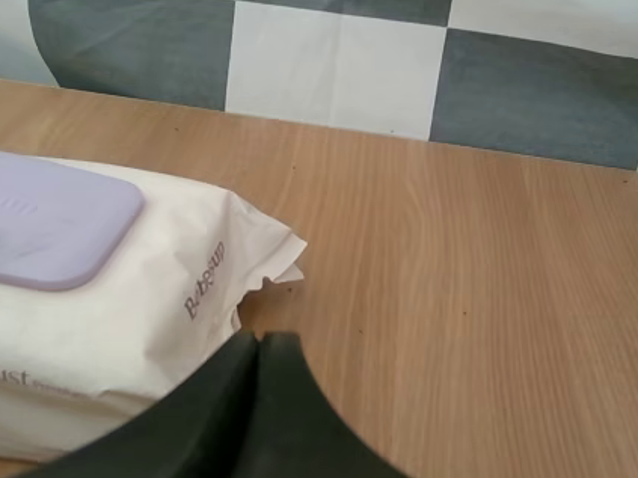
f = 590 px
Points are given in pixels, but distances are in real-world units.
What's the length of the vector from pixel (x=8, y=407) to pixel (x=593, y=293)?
28.2cm
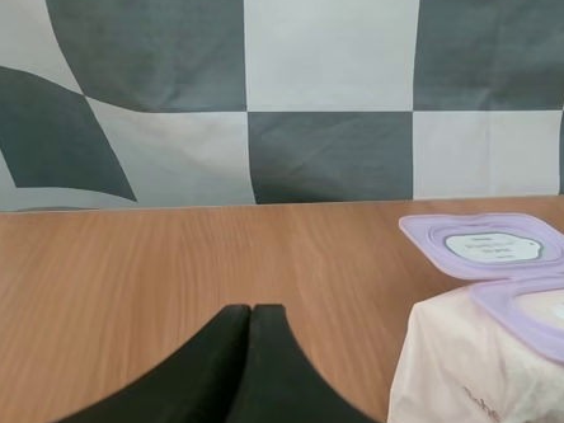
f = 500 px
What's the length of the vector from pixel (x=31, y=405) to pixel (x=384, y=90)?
36.6cm
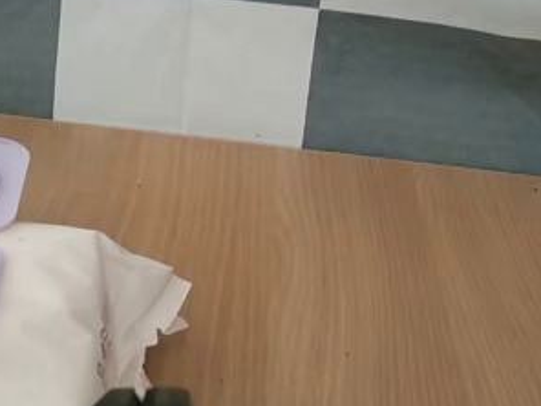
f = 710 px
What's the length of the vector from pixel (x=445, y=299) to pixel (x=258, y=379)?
10.9cm
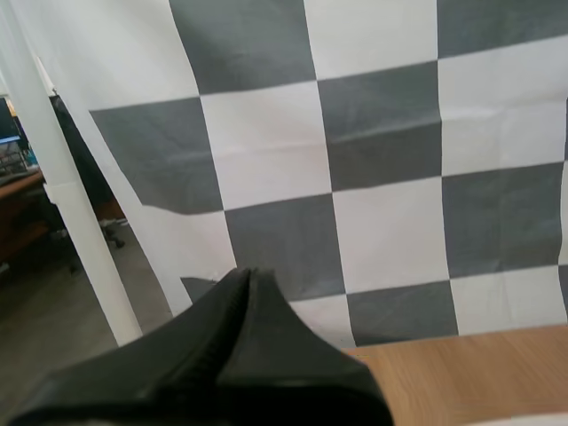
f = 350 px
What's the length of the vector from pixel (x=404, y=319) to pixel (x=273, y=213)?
25.2cm
